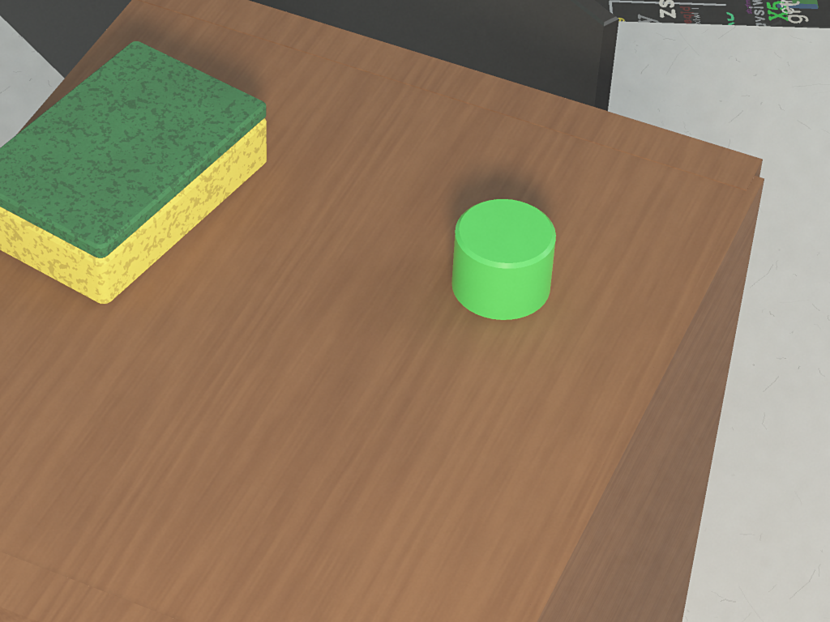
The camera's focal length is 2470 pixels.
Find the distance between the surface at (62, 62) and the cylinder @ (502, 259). 27.0 inches.
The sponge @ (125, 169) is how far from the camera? 31.1 inches.
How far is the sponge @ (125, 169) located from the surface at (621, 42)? 36.2 inches.
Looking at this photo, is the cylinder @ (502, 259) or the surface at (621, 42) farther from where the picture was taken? The surface at (621, 42).
